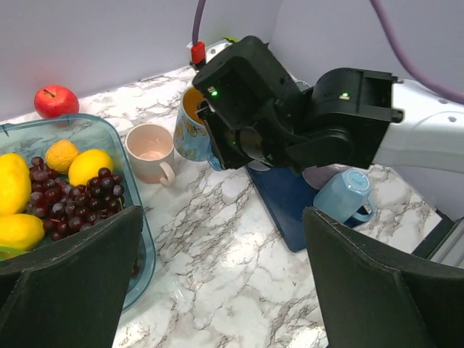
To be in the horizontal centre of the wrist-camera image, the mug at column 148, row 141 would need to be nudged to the right.
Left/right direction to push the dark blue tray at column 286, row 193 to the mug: left.
